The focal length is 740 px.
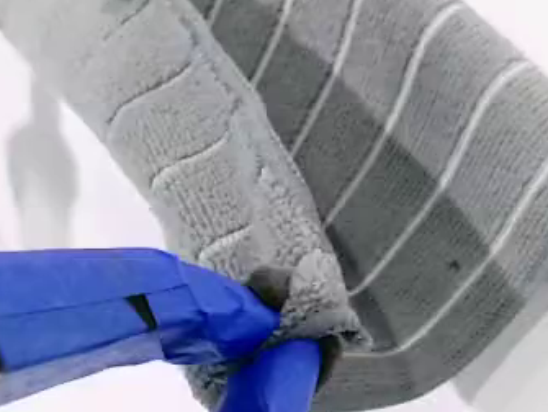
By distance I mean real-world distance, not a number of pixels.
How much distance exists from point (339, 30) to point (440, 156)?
0.140 ft

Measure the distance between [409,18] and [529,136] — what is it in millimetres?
42

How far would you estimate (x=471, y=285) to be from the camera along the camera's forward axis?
0.586ft

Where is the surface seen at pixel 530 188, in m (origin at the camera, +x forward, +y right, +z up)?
(0.162, 0.058, 0.004)

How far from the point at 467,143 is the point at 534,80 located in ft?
0.070

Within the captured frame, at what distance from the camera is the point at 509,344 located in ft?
0.641

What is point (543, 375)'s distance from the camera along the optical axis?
0.622 ft

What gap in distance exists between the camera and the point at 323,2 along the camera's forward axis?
195 millimetres

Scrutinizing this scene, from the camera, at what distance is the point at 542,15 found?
0.188 metres

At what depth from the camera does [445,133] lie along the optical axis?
17.7 cm

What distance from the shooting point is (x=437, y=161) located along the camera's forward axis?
0.180 metres

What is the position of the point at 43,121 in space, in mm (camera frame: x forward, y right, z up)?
(311, -90, 33)

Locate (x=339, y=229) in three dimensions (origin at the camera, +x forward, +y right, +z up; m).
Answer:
(0.202, 0.018, -0.006)

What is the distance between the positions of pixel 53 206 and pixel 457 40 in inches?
7.73

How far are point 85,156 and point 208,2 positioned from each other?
0.335ft

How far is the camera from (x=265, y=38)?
0.684 ft

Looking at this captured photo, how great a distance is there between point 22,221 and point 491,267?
218mm

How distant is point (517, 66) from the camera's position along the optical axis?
0.162 m
